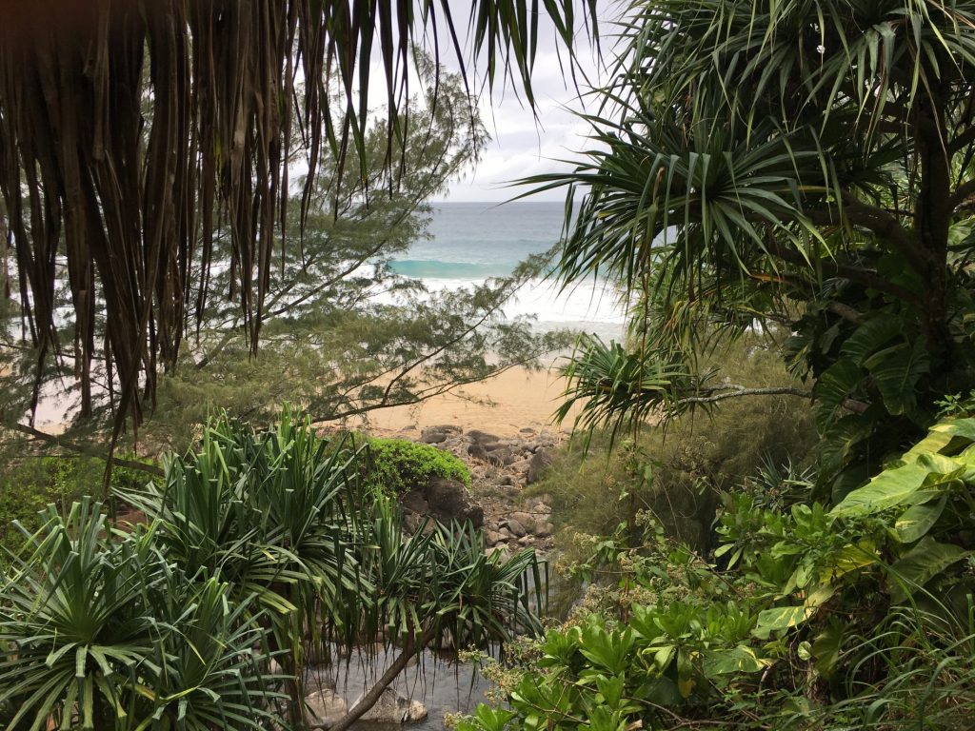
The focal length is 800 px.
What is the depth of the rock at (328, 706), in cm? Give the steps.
Opposite edges: (306, 707), (347, 707)
True span ≈ 29.3 cm
Span in pixels = 347 − 306 = 41 px
Depth = focal length × true span / span in pixels = 800 × 29.3 / 41 = 571.7 cm
